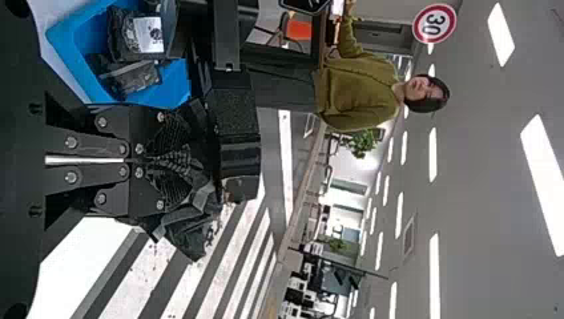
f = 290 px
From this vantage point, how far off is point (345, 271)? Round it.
668 centimetres

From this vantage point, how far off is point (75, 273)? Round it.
51 centimetres

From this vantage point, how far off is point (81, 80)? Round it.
41 centimetres

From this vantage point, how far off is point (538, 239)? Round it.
235 centimetres

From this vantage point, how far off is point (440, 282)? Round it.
403 centimetres

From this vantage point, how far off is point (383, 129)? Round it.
937 centimetres

